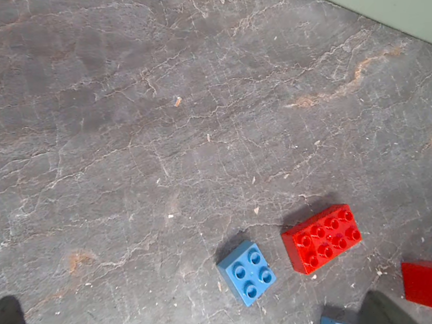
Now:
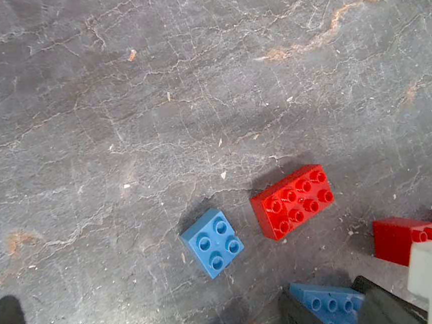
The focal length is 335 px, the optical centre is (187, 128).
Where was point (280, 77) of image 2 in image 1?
[308, 122]
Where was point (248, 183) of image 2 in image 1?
[279, 219]
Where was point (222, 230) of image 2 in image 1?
[256, 260]
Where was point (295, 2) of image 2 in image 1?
[320, 56]
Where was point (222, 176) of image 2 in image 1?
[255, 211]
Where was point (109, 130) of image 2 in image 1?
[157, 165]
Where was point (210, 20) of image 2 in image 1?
[245, 72]
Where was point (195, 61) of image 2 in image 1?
[232, 107]
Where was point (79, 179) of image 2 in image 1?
[130, 208]
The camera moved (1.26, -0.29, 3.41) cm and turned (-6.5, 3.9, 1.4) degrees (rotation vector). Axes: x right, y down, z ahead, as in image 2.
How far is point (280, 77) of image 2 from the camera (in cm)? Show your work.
Same point in image 1: (308, 122)
Lens distortion: small
Without the rotation = (308, 122) rotated by (6.5, -3.9, -1.4) degrees = (283, 82)
Parallax in y = 82 - 77 = 5 px, too small to triangulate
Estimated depth ≈ 29.1 cm
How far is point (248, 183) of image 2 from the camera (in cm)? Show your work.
Same point in image 1: (279, 219)
Lens distortion: small, but non-square pixels can throw off triangulation
Estimated depth ≈ 27.0 cm
